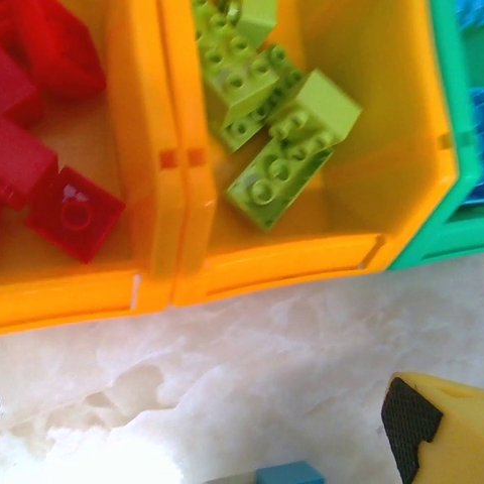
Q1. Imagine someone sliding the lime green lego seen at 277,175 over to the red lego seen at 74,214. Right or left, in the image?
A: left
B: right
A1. A

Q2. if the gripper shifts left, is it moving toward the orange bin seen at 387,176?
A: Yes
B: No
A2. B

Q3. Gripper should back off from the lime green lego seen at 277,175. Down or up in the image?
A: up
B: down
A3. B

